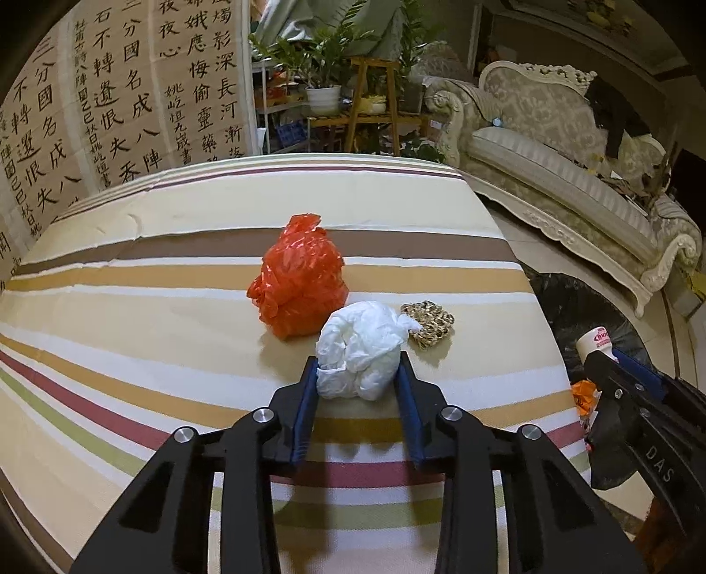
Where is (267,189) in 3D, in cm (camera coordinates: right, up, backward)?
(-9.1, 11.0, -25.0)

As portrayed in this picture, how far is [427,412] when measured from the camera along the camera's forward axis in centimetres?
8.1

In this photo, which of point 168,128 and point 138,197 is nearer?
point 138,197

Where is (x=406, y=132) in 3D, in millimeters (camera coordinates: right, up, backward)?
(477, 1571, -2209)

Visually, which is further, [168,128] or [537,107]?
[537,107]

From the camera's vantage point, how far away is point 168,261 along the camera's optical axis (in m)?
0.18

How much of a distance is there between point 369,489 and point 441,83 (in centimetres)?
171.2

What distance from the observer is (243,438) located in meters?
0.07

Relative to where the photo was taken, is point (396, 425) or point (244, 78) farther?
point (244, 78)

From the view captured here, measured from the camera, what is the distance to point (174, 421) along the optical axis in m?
0.10

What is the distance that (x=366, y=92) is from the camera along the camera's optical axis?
3.133 ft

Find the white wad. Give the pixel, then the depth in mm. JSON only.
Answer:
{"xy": [359, 356], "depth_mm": 103}

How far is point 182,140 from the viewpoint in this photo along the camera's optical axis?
2.149ft

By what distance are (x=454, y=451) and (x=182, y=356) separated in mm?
144

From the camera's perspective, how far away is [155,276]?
168 millimetres

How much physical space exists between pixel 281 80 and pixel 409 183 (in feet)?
4.79

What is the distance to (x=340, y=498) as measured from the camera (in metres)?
0.09

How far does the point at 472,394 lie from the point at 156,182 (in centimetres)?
44.2
